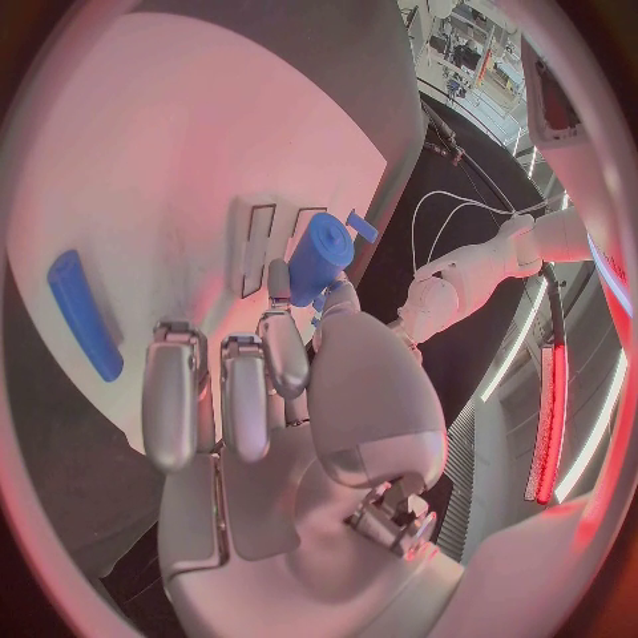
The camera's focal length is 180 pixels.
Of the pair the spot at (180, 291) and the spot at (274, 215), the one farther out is the spot at (274, 215).
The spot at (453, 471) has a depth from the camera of 90.5 cm.
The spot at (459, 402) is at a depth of 87.2 cm.
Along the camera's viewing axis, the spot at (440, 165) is 45.5 cm out.
